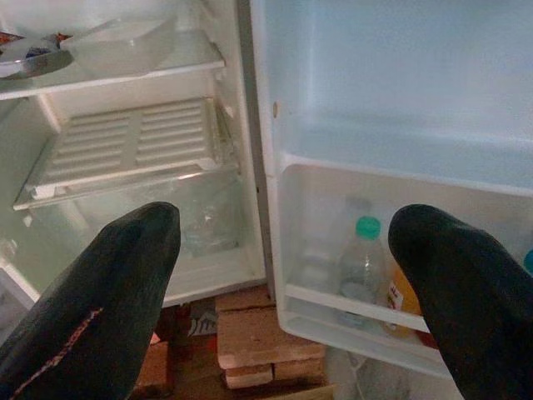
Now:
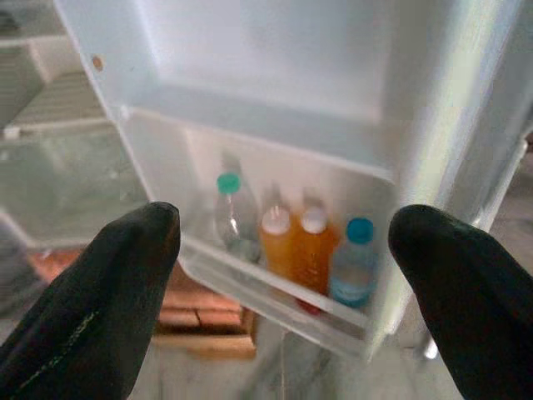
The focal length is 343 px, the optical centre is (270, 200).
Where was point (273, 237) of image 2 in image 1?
hidden
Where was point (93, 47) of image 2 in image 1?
[275, 91]
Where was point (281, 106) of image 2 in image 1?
[478, 143]
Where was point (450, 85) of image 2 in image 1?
out of view
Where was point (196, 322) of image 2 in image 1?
[271, 377]
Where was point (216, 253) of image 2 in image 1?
[348, 305]
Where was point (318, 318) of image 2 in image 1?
hidden
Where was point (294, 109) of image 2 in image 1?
[497, 146]
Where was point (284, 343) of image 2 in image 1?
[360, 383]
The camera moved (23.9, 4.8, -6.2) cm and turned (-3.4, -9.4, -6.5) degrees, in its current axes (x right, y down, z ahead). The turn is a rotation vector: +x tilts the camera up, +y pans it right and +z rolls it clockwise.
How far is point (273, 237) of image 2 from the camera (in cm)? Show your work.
In image 1: hidden, so can't triangulate
Depth: about 46.3 cm
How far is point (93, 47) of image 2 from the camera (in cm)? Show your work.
In image 1: (275, 91)
Lens distortion: small
Corrected for the turn = (275, 91) rotated by (3.4, 9.4, 6.5) degrees = (347, 70)
Shift in x = 347 - 93 = 254 px
Pixels from centre = 347 - 270 = 77 px
Depth = (focal length * move right - pixels from centre * move ahead) / shift = (343 * 23.9 - 77 * (-6.2)) / 254 = (8197.7 - (-477.4)) / 254 = 8675.1 / 254 = 34.2 cm
